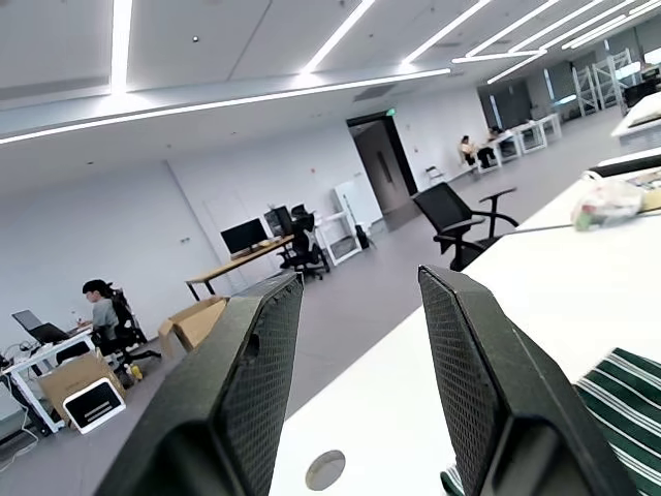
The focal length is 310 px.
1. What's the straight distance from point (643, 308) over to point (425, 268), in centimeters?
49.9 centimeters.
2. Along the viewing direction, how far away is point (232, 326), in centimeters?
6.7 centimeters.
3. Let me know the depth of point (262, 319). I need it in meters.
0.070 meters.
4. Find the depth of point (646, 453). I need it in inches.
9.3 inches.
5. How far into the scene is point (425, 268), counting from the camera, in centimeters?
9.3 centimeters.
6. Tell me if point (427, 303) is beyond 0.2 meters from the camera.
No.
